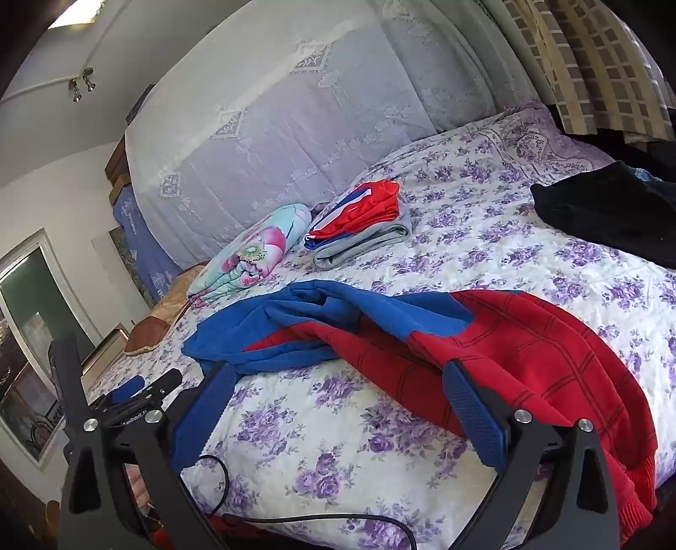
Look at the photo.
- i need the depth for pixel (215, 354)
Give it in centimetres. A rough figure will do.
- Pixel (215, 354) appears at a camera distance of 35 centimeters.
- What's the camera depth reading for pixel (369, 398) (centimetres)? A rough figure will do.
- The estimated depth of pixel (369, 398) from the camera is 23 centimeters.
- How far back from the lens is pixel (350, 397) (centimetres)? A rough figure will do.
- Measured from the camera, pixel (350, 397) is 24 centimeters away.
